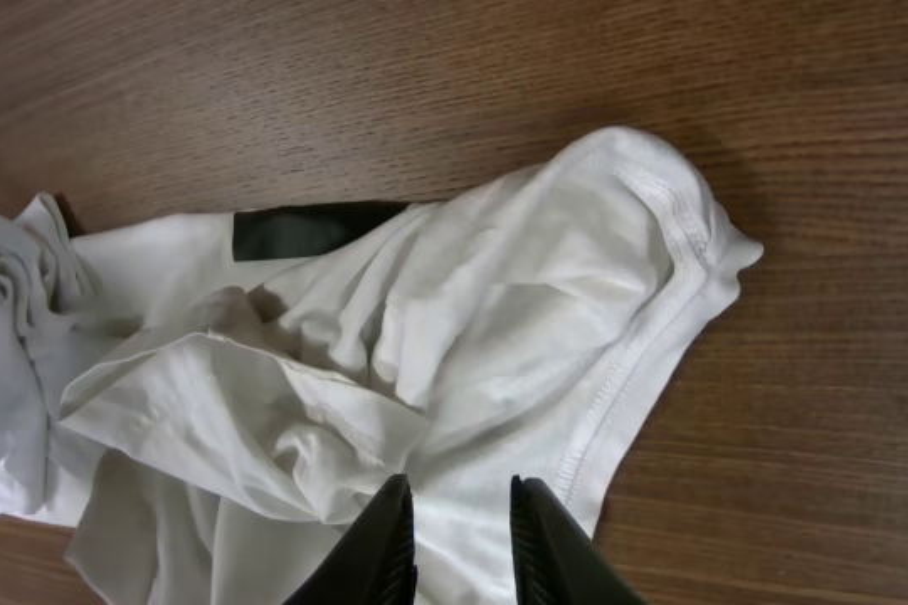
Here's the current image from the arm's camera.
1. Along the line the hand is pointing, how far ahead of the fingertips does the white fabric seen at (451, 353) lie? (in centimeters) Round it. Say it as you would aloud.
ten centimetres
